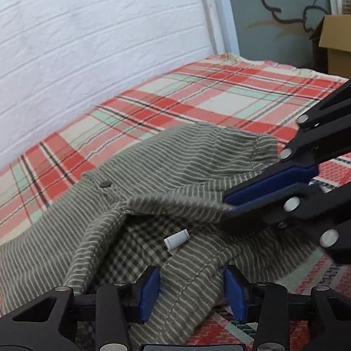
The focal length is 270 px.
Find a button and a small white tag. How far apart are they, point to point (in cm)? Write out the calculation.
Button: at (106, 182), depth: about 23.6 cm
Small white tag: at (176, 241), depth: about 16.1 cm
Difference in the image plane: about 8.1 cm
Depth difference = 23.6 - 16.1 = 7.5 cm
Straight-line distance = sqrt(difference in the image plane^2 + depth difference^2) = sqrt(8.1^2 + 7.5^2) = 11.0 cm
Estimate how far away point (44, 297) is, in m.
0.087
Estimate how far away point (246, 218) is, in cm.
14.5
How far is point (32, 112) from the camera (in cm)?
51.0
